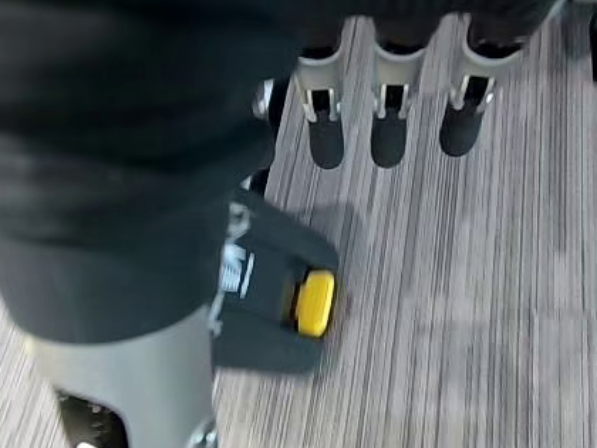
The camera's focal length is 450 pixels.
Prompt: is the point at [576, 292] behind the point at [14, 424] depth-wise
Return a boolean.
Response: False

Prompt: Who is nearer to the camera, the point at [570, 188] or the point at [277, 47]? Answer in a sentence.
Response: It's the point at [277, 47].

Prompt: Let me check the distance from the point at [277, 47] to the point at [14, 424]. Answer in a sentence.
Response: The distance is about 60.4 inches.

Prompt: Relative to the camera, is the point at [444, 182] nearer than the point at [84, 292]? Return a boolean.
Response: False

